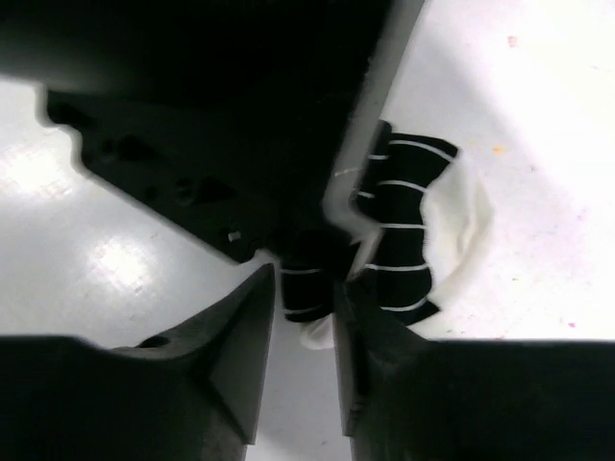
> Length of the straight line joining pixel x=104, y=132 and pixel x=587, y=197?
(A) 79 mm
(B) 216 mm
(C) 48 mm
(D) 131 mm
(B) 216 mm
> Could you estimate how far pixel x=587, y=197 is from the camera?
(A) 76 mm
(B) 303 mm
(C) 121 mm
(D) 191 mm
(D) 191 mm
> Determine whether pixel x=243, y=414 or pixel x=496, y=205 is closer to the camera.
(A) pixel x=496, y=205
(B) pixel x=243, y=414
(B) pixel x=243, y=414
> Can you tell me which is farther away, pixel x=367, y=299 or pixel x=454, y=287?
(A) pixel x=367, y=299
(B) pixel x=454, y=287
(B) pixel x=454, y=287
